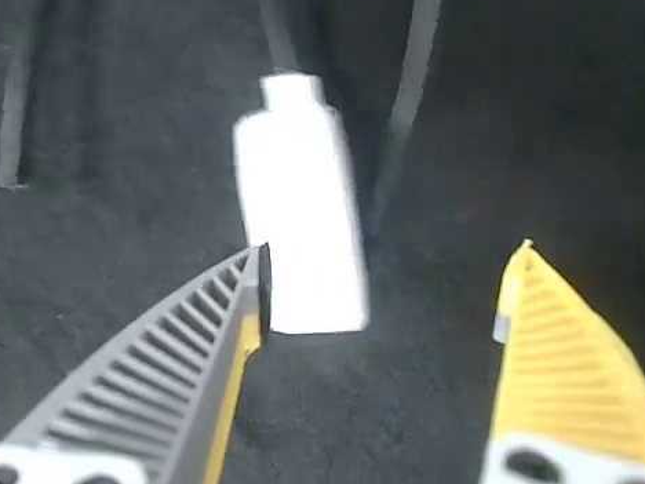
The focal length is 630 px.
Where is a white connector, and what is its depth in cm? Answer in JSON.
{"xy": [301, 233], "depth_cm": 13.3}
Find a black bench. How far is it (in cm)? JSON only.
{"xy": [589, 122], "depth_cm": 15.2}
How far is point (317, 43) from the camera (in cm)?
15.4
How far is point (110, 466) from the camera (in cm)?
7.0
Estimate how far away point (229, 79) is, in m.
0.158
